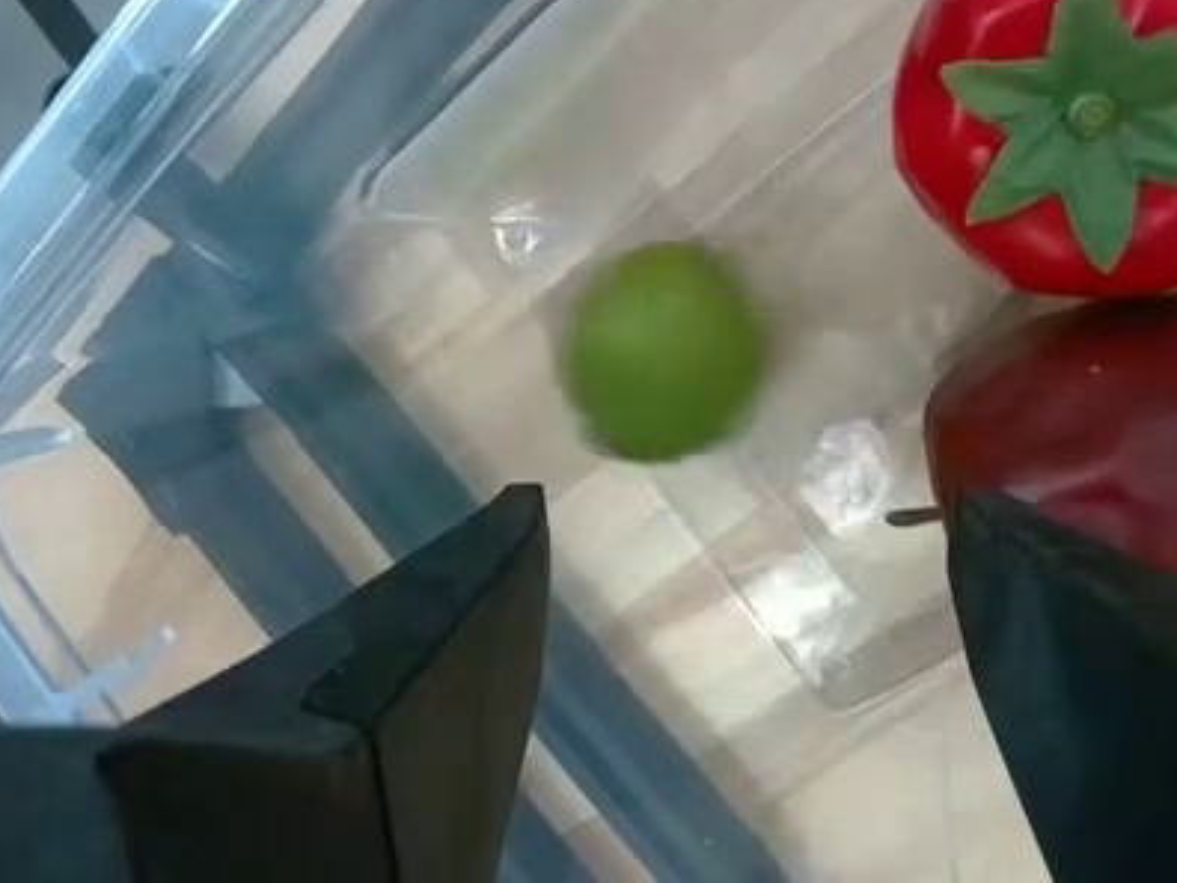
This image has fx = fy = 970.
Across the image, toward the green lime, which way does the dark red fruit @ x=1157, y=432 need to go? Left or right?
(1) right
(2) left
(2) left

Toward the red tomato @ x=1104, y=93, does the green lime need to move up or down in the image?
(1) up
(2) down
(1) up

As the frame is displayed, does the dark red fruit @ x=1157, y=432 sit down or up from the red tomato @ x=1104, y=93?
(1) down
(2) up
(1) down

